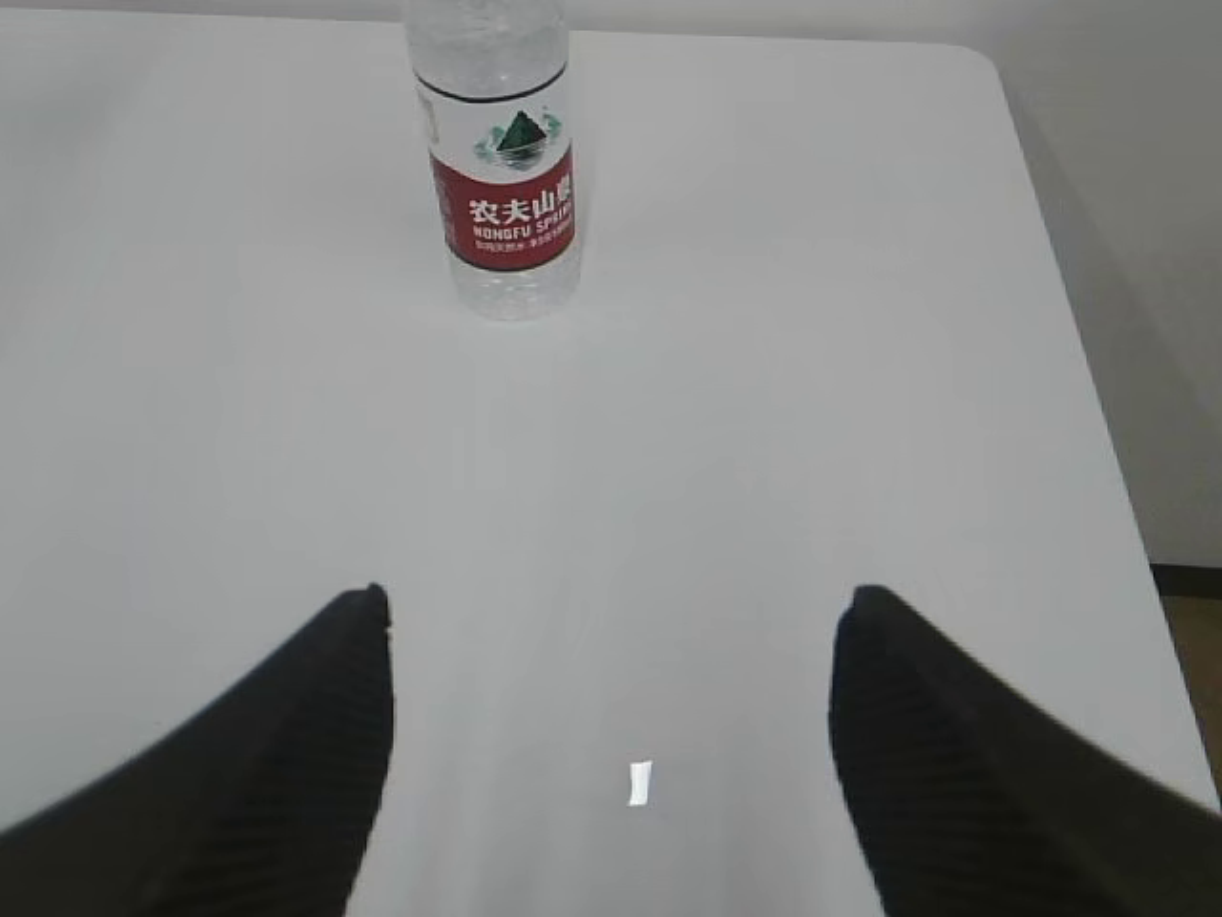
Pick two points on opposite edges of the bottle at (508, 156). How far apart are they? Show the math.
Physical span ≈ 6.0 cm
Endpoints: (430, 161), (571, 152)
Span in the image = √((571 − 430)² + (161 − 152)²) = 141 px
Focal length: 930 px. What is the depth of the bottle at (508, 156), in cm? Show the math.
Distance = focal length × physical span ÷ span in the image = 930 × 6.0 ÷ 141 = 39.6 cm
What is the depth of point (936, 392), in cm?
43.3
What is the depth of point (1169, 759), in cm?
33.1
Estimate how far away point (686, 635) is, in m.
0.358
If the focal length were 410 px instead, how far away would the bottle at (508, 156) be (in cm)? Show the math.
Distance = focal length × physical span ÷ span in the image = 410 × 6.0 ÷ 141 = 17.4 cm
